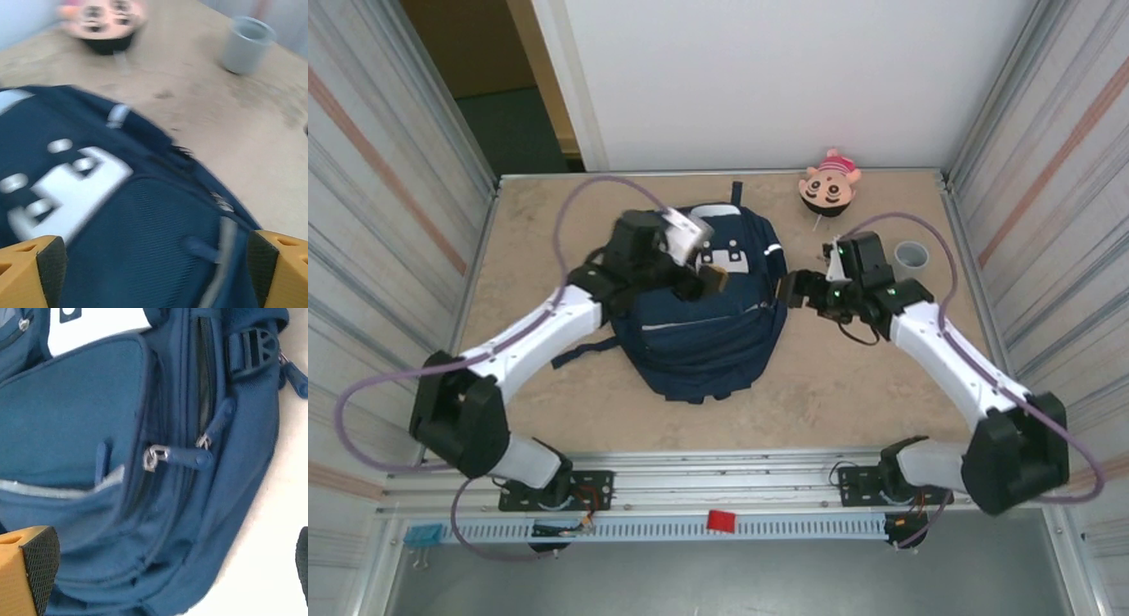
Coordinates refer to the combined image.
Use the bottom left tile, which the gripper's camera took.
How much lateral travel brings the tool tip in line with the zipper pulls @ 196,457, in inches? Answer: 0.4 in right
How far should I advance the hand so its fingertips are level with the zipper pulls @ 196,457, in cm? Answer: about 8.5 cm
